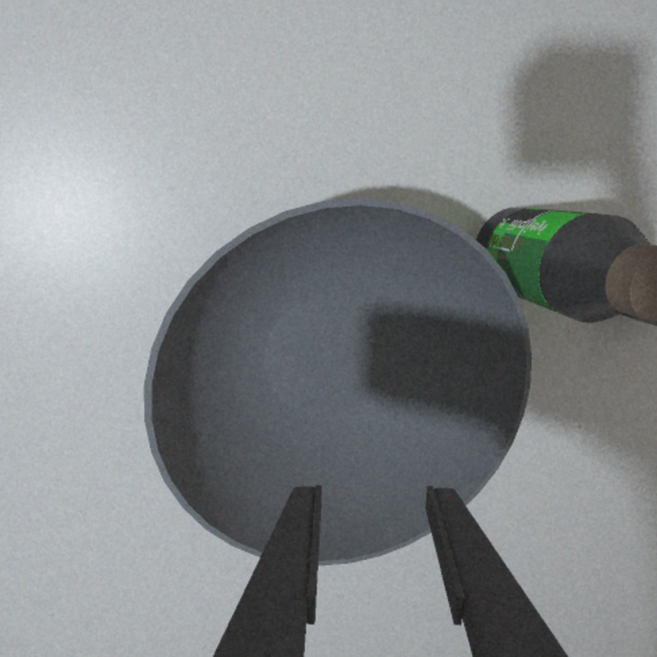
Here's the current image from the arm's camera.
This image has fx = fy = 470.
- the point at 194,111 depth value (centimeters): 23.1
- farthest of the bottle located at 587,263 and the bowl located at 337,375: bowl
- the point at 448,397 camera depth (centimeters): 27.7
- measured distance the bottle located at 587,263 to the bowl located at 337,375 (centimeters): 14.6
